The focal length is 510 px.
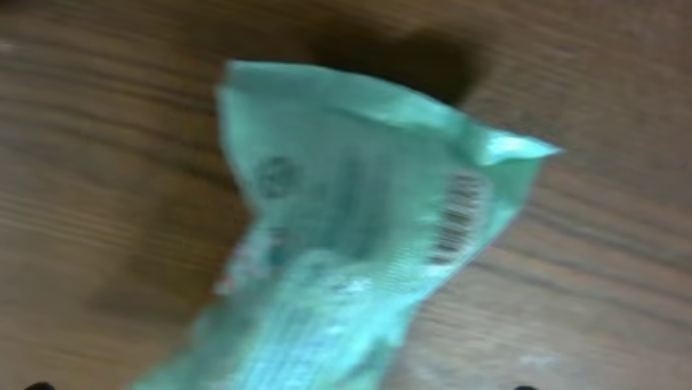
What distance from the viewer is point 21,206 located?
0.457ft

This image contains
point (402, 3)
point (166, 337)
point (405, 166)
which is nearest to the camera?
point (405, 166)

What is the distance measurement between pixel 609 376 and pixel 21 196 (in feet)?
0.684

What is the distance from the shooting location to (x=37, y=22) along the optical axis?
0.409ft

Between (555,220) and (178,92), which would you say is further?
(555,220)

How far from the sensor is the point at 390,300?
121 mm

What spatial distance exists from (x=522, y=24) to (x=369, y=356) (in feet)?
0.317

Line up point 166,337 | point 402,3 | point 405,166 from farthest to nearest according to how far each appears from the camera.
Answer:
point 166,337 > point 402,3 > point 405,166

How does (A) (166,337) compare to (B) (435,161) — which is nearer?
(B) (435,161)

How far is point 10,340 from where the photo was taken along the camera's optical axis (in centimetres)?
15.3

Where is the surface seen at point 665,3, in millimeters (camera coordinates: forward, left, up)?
(151, -84, 50)

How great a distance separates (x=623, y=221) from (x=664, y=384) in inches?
2.89

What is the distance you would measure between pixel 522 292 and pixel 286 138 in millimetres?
104

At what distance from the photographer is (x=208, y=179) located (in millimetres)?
146

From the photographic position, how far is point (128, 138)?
0.453ft

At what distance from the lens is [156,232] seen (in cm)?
14.9

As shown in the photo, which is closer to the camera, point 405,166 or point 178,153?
point 405,166

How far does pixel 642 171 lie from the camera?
6.59 inches

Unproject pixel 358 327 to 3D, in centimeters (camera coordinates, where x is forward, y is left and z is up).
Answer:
(12.2, -0.3, -3.2)

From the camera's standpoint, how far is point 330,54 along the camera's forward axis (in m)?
0.140

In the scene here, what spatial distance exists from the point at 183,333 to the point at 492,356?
10.7cm

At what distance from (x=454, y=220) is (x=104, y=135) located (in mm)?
96

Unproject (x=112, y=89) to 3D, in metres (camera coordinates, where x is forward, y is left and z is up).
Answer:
(0.133, 0.063, 0.029)
